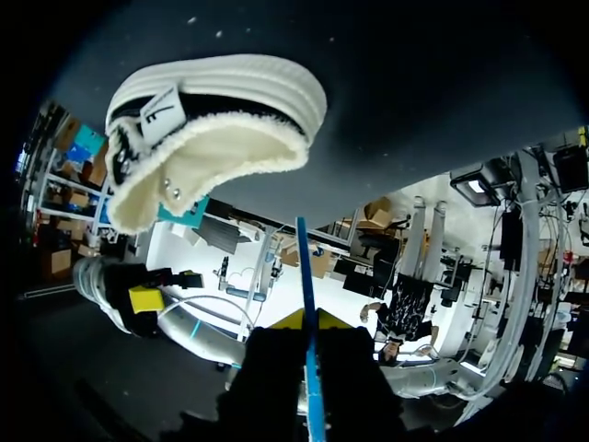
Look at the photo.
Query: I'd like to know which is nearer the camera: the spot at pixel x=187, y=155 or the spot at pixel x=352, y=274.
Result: spot at pixel x=187, y=155
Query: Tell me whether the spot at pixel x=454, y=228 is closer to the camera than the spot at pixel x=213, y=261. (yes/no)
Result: Yes
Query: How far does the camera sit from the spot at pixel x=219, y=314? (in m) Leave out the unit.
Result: 3.07
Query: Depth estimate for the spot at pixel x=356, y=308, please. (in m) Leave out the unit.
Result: 3.31
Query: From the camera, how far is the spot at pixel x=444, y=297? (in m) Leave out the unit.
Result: 2.98
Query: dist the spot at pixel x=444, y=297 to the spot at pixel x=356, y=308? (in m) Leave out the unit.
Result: 1.82
